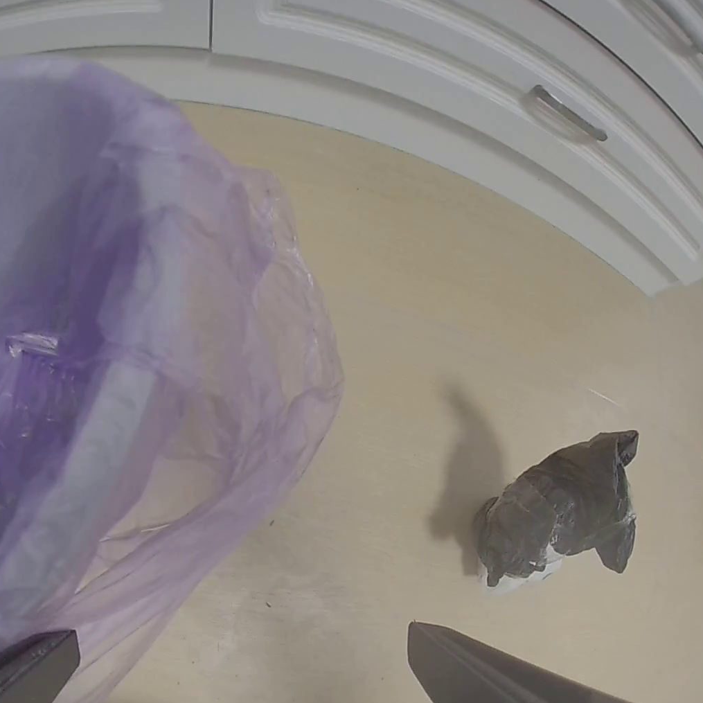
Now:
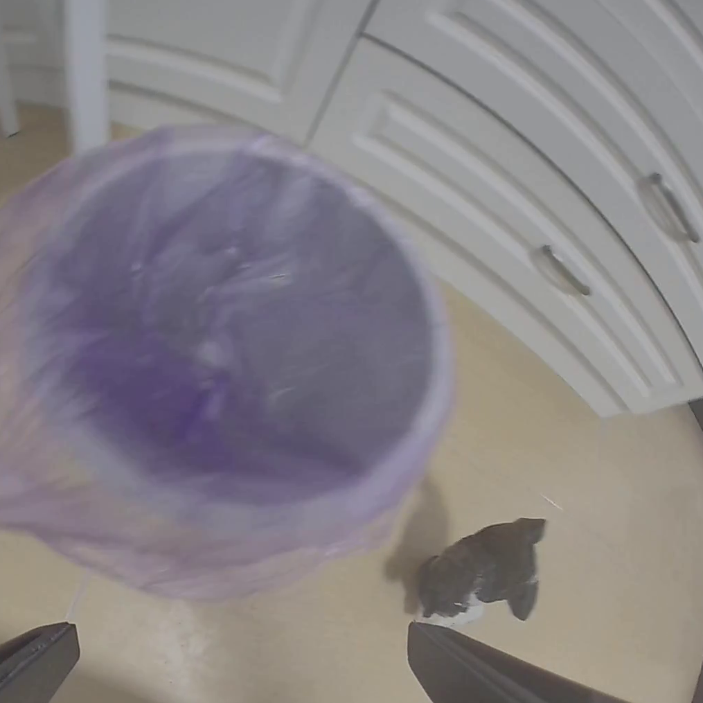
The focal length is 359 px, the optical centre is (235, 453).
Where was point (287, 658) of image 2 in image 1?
[322, 657]
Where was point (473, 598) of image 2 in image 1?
[551, 552]
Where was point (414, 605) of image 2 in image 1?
[475, 567]
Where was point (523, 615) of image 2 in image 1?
[619, 565]
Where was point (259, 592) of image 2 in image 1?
[272, 586]
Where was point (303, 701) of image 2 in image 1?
[352, 702]
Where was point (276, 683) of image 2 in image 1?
[315, 687]
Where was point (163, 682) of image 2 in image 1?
out of view
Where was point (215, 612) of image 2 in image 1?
[223, 619]
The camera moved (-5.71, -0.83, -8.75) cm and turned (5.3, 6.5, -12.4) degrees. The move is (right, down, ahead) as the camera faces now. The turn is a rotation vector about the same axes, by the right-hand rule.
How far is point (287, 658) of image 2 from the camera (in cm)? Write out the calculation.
Match in image 1: (322, 657)
Lens distortion: too large to triangulate
Depth ≈ 37.5 cm
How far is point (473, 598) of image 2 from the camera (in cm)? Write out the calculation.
Match in image 1: (551, 552)
Lens distortion: too large to triangulate
Depth ≈ 31.8 cm
